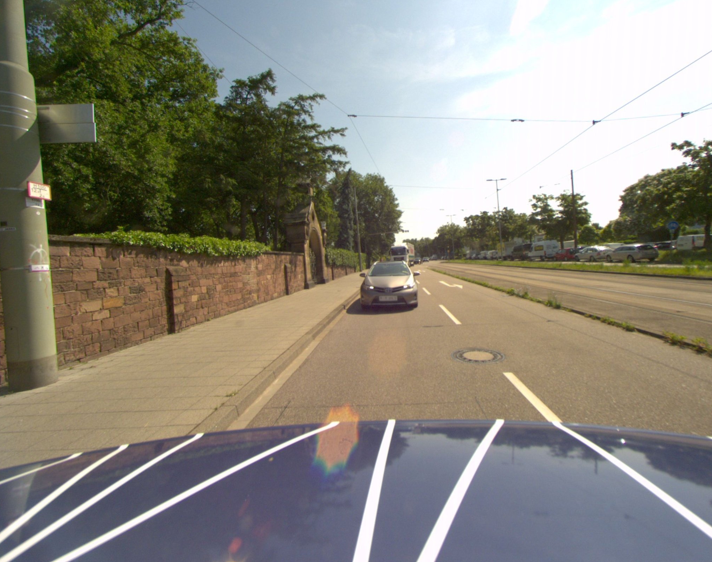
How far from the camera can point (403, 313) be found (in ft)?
31.4

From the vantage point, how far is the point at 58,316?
5272mm

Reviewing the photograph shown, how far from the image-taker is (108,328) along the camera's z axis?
6.05 m

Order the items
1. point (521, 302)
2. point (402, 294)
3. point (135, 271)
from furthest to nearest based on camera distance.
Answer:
point (521, 302)
point (402, 294)
point (135, 271)

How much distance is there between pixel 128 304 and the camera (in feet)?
21.3

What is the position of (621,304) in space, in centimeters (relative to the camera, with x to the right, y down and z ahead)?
(755, 67, 831)

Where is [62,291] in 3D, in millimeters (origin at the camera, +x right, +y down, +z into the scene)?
(-4308, 127, 5345)

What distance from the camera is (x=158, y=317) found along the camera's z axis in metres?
7.03

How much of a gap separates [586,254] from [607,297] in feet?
84.5

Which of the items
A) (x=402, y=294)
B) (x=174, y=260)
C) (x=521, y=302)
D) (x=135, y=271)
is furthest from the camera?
(x=521, y=302)

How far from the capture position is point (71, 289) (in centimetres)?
546

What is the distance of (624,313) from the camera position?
23.4 feet

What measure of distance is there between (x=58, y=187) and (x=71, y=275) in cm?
588

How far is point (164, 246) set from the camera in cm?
746

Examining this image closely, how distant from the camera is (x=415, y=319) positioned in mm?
8544

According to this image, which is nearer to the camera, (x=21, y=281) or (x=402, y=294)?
(x=21, y=281)

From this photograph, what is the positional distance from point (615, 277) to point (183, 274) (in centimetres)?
1782

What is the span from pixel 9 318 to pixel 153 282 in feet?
7.93

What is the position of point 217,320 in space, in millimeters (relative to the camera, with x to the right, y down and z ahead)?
(-3682, 1056, 9332)

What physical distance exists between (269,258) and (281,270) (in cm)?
123

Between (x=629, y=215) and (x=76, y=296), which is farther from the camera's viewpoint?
(x=629, y=215)

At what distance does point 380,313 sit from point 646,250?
25.8 m

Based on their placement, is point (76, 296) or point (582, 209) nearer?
point (76, 296)
